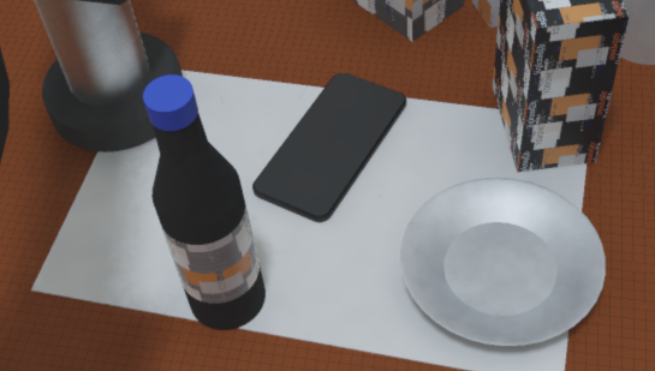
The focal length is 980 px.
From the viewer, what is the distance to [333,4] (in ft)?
3.15

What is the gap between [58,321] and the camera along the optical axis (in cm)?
75.9

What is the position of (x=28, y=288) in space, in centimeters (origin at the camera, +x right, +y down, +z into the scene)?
(-24.0, 8.3, 78.0)

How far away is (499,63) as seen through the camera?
829 millimetres

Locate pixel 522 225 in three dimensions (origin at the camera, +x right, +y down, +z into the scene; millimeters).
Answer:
(153, 31, 776)

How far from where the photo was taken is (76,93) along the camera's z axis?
2.776 feet

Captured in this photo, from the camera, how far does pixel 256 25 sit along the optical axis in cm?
94.9

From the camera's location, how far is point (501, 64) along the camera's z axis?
82.0cm

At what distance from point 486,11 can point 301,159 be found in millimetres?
237

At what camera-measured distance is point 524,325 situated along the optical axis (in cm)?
71.3

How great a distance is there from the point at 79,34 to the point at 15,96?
0.552ft

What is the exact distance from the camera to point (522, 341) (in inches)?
27.46

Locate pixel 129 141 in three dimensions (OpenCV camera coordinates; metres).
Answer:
(-0.173, -0.039, 0.849)

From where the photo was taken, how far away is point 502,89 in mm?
828
